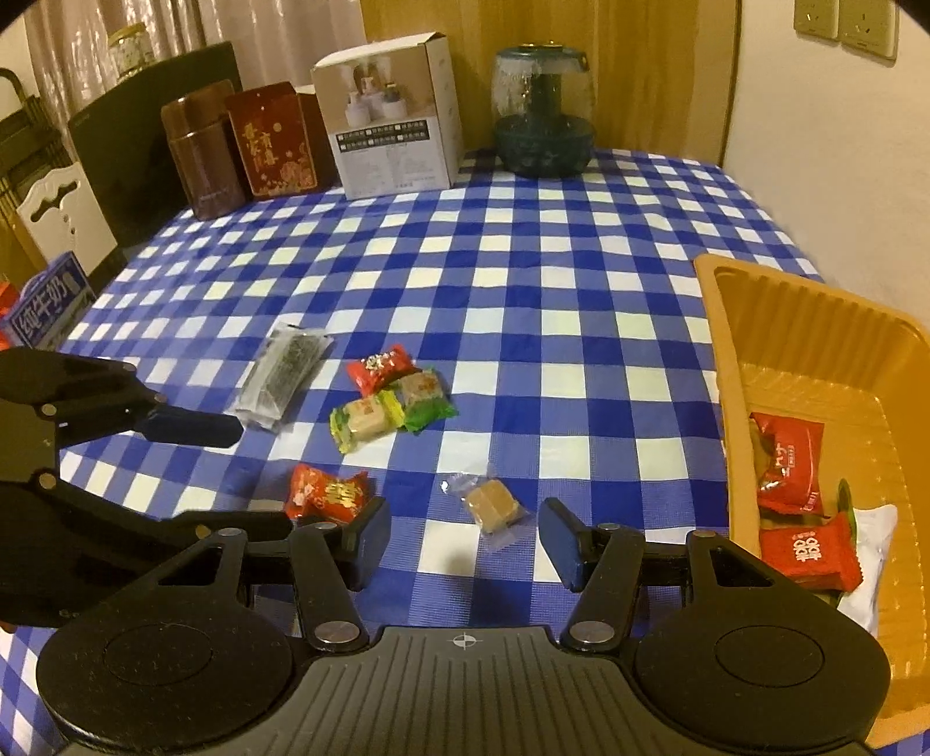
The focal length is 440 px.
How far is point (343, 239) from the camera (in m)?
0.413
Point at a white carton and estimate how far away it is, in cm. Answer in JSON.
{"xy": [396, 122], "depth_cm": 40.2}
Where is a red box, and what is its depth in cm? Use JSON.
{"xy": [274, 143], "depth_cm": 45.0}
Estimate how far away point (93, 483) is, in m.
0.240
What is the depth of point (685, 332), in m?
0.283
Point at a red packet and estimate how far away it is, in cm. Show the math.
Location: (381, 370)
Edges: (354, 382), (408, 354)
Apparent size = √((408 - 354)² + (382 - 354)²) = 61 px
Actual size ≈ 3.9 cm
Depth = focal length × actual size / apparent size = 440 × 3.9 / 61 = 28.1 cm
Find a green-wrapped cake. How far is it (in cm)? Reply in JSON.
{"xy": [423, 396], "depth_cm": 24.8}
